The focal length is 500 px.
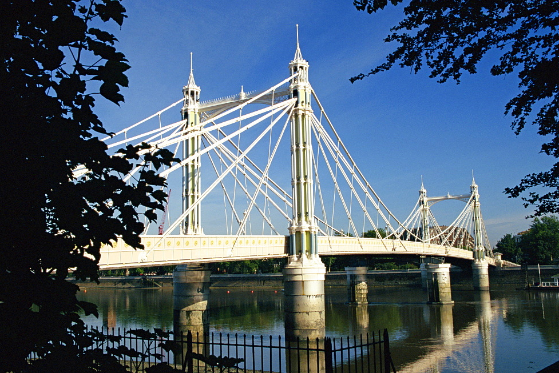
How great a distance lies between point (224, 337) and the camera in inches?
1010

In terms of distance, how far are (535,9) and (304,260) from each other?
19.2m

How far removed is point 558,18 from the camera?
6.80m

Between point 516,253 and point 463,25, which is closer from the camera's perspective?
point 463,25

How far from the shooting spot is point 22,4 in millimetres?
2901

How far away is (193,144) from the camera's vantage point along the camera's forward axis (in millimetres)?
28511

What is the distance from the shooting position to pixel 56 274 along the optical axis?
9.70ft

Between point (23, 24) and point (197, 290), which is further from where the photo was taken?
point (197, 290)

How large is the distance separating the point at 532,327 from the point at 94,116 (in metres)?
29.9

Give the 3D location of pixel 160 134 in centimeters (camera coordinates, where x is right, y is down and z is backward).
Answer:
(-610, -267, -2575)

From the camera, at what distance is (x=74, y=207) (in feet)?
9.42

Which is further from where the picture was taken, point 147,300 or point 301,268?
point 147,300

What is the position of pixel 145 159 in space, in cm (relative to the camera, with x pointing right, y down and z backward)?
(-81, -16, -304)

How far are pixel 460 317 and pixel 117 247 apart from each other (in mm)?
24638

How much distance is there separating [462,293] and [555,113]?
169 feet

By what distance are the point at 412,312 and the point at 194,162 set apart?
20375 mm

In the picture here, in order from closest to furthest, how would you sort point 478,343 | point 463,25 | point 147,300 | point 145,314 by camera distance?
1. point 463,25
2. point 478,343
3. point 145,314
4. point 147,300

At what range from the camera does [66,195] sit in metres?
2.85

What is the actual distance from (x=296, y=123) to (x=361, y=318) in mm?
14673

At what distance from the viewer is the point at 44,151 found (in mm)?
2806

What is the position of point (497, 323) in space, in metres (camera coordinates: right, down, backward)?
(12.83, 8.08, -29.46)

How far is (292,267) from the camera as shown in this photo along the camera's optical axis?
2512cm

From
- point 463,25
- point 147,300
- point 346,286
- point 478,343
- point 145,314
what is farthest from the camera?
point 346,286
